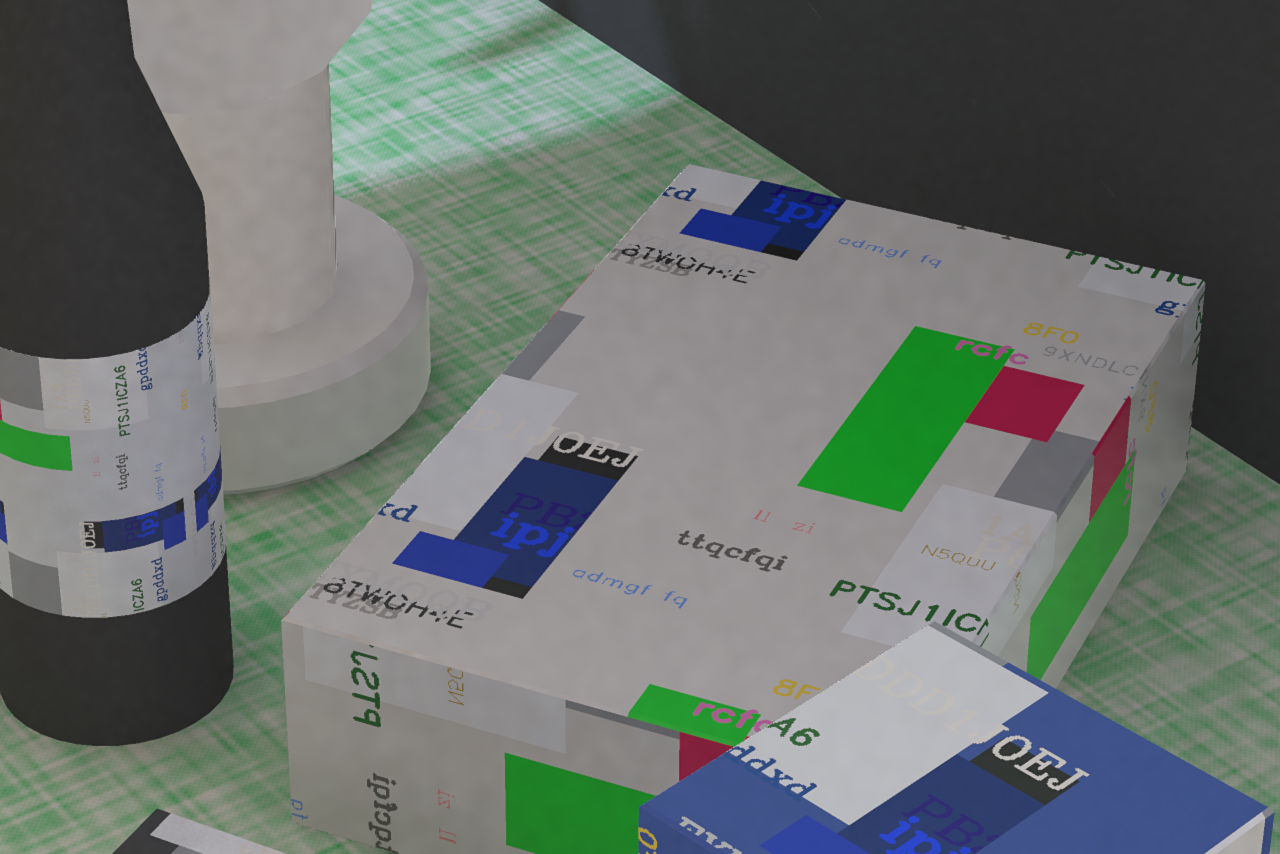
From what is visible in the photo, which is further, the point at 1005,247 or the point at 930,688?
the point at 1005,247

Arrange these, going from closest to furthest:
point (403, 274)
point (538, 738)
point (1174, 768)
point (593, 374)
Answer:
point (1174, 768) → point (538, 738) → point (593, 374) → point (403, 274)

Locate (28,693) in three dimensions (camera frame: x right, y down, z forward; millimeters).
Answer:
(-153, 67, 983)

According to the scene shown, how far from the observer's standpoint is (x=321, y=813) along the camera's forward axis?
3.124 ft

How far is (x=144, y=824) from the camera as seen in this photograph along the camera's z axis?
2.973 feet

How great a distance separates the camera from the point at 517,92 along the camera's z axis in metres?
1.272

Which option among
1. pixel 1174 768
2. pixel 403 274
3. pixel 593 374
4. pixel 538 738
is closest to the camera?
pixel 1174 768

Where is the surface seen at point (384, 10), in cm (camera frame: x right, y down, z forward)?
(-8.6, -14.0, 132.0)

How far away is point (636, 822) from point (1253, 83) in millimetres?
278

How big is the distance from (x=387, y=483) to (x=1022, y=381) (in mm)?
185

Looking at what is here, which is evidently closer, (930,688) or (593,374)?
(930,688)

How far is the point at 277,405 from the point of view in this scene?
1062mm

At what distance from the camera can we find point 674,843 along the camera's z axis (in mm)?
640

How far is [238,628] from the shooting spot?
3.366 feet

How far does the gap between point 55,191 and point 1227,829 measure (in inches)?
14.61

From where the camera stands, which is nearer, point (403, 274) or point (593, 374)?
point (593, 374)

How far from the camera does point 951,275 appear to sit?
1.056 meters

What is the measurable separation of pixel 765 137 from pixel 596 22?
0.092 metres

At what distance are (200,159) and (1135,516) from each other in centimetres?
26.7

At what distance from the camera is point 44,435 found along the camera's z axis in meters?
0.933

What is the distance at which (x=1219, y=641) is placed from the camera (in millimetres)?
1024

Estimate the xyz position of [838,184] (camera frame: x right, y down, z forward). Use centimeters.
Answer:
(6.2, -7.5, 121.5)
